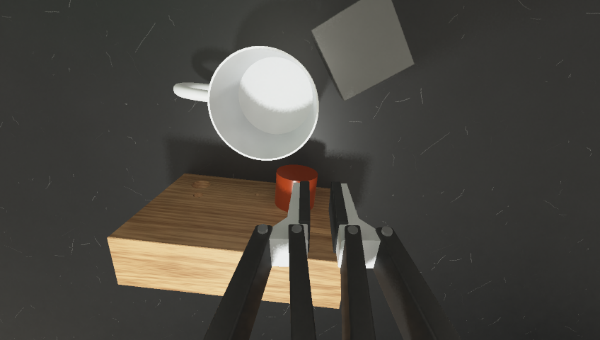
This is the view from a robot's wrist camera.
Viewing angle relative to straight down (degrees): 22
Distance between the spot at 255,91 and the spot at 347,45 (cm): 11.0
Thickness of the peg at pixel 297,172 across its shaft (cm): 4.2
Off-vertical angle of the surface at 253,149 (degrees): 1
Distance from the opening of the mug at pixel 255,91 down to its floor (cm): 7.1
